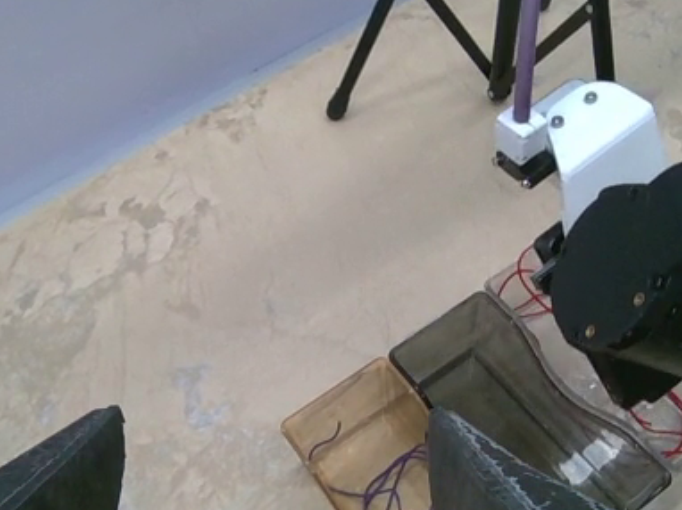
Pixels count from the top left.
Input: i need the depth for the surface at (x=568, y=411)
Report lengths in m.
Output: 0.464
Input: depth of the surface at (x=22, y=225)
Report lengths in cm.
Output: 62.4
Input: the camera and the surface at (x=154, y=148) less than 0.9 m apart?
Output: Yes
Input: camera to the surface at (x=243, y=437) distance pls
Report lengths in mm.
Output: 483
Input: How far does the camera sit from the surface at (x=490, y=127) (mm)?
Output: 640
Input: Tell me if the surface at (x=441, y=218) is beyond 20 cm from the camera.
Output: Yes
